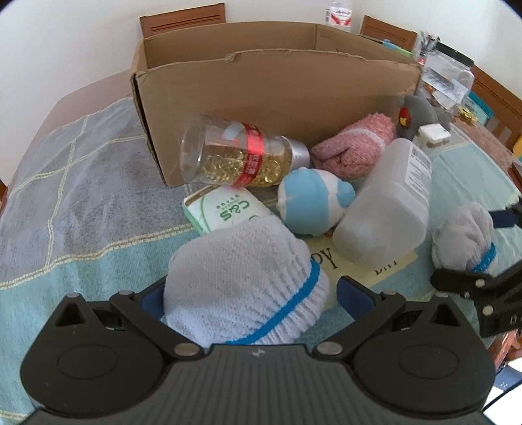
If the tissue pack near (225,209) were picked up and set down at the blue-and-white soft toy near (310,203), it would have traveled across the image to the right.
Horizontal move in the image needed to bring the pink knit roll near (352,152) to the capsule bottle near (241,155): left.
